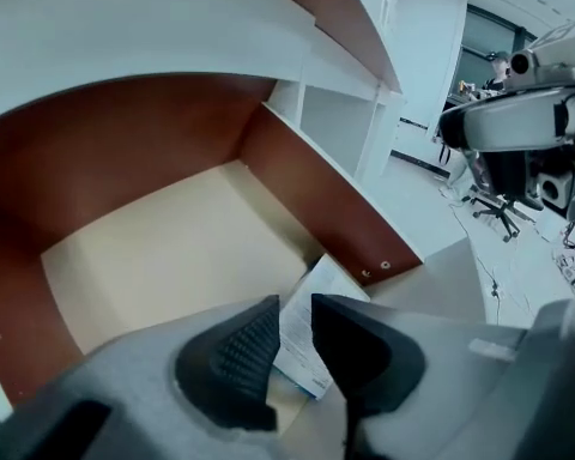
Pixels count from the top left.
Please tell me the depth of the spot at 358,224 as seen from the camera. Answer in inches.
It's 8.3in away.
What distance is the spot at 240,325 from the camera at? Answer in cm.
I'd say 7.8cm.
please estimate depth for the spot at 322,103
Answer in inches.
It's roughly 22.9in from the lens.
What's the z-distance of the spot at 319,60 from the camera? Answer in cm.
Its depth is about 18.5cm.
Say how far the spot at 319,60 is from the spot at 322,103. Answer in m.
It's about 0.475m.
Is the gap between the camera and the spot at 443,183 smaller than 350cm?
Yep
